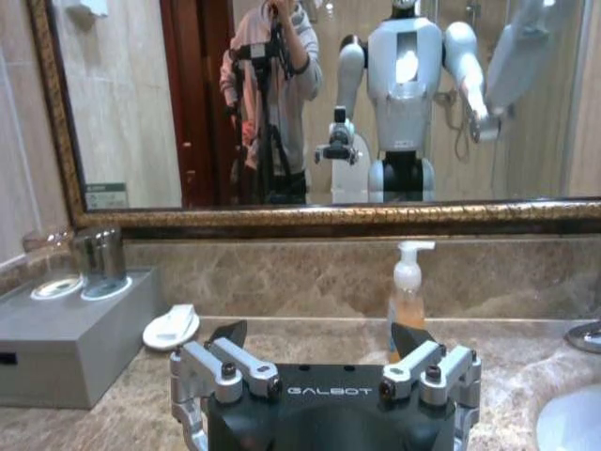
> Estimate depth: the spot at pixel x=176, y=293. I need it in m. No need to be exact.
About 0.55 m from the camera.
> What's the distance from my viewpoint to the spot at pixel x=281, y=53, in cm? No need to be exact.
Estimated at 120 cm.
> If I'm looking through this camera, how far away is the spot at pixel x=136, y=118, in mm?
Looks like 840 mm.
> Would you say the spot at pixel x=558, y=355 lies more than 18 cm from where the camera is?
yep
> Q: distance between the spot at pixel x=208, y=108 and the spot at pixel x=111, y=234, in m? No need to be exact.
Close to 1.23 m.
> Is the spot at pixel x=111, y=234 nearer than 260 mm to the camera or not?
nope
